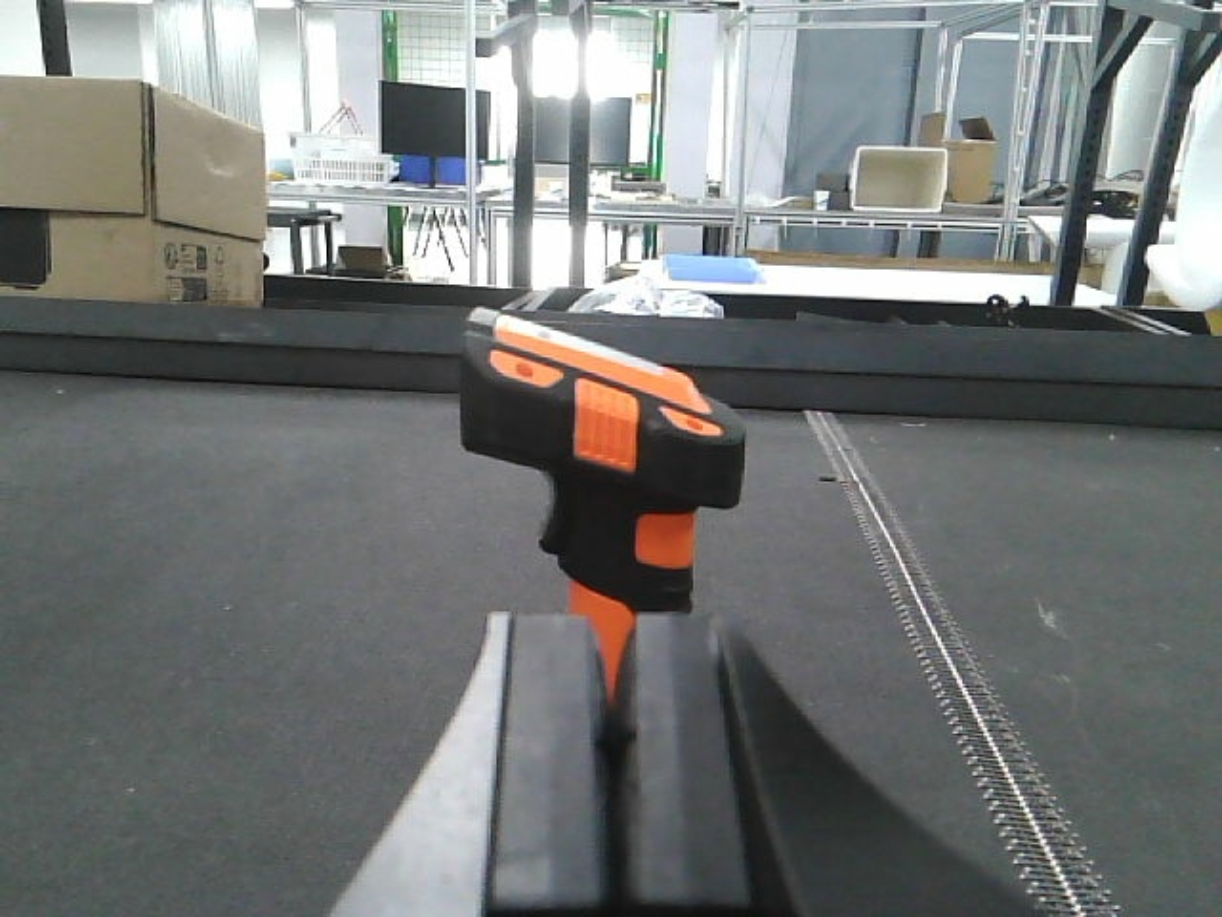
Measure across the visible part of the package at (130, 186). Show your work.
Actual size ≈ 21.7 cm
Endpoints: (126, 298), (135, 81)
Size in pixels = √((135 - 126)² + (298 - 81)²) = 217 px
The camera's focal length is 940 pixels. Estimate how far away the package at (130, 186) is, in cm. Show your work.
Depth = focal length · actual size / size in pixels = 940 · 21.7 / 217 = 94.0 cm
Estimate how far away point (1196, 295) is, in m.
1.44
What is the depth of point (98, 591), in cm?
52.9
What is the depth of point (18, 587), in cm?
52.9
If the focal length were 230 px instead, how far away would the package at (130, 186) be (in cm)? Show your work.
Depth = focal length · actual size / size in pixels = 230 · 21.7 / 217 = 23.0 cm
